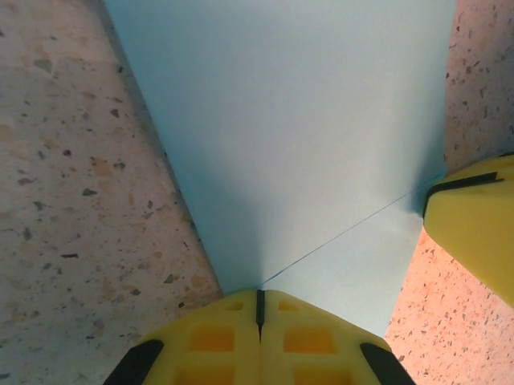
(1) How far to go forward till I'm level with the paper at (297, 110), in meters?
Solution: 0.020m
(2) How much up-down offset separates the paper at (297, 110) from the TCP's approach line in the tool frame, in meters?
Solution: Up 0.054m
(3) side-to-side offset of the paper at (297, 110) from fingertips
I need it in meters.
Solution: Right 0.010m
